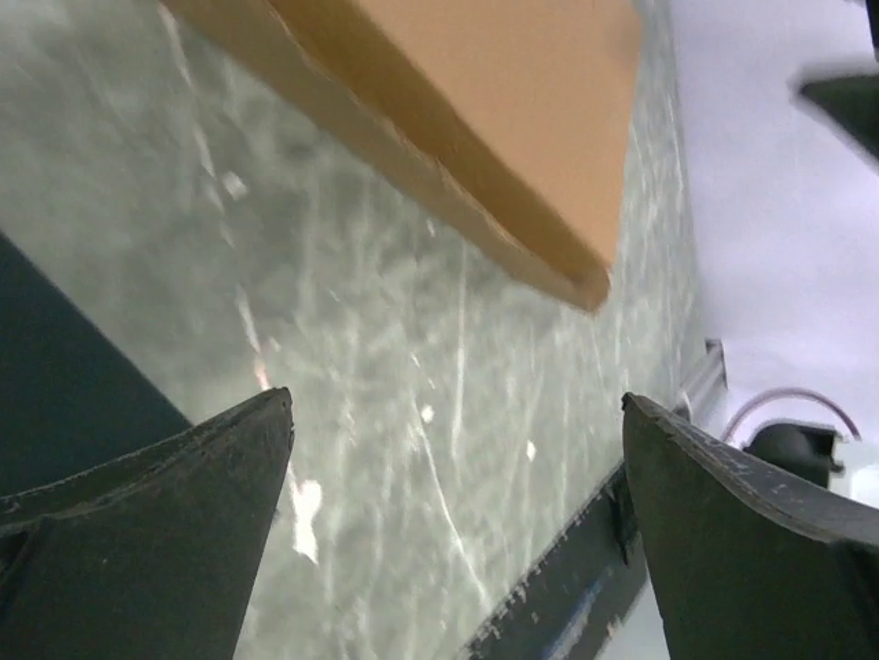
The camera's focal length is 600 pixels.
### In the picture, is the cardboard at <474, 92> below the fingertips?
no

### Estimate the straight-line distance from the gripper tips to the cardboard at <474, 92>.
14 centimeters

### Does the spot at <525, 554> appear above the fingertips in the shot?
no

